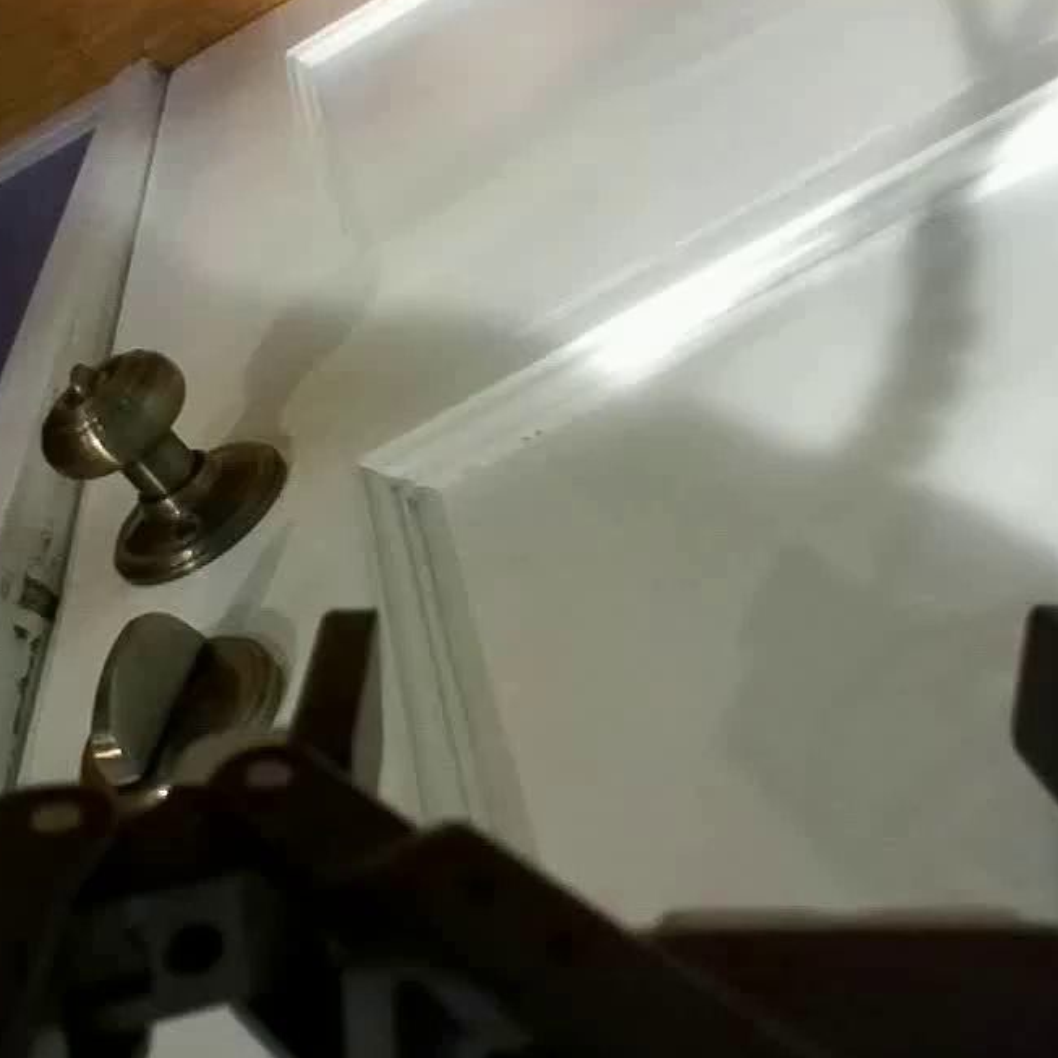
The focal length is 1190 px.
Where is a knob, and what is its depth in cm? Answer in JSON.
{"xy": [204, 491], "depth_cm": 40.0}
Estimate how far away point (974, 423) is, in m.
0.30
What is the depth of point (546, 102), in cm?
61.0
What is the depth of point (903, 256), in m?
0.36
